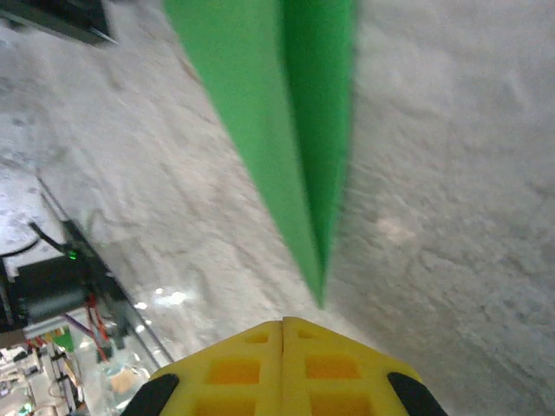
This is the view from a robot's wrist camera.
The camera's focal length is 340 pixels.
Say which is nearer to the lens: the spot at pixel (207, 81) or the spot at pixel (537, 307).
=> The spot at pixel (537, 307)
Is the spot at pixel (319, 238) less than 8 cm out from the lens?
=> No
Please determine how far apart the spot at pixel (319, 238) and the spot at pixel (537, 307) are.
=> 5.1 cm
